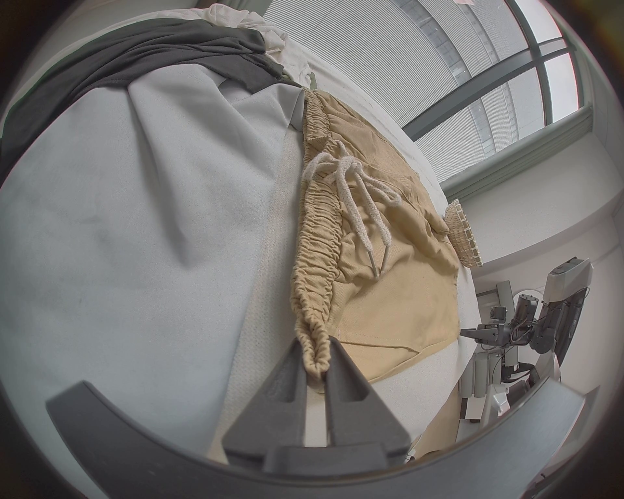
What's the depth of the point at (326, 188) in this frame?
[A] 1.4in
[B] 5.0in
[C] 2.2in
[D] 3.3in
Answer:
B
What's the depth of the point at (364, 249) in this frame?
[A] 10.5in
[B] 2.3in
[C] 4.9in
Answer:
C
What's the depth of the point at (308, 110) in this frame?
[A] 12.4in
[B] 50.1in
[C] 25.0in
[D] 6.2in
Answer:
D
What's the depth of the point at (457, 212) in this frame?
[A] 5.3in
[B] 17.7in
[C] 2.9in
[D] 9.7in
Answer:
B
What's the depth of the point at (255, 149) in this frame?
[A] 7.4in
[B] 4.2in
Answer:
B
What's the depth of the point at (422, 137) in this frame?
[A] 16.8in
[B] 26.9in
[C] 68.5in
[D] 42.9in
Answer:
D
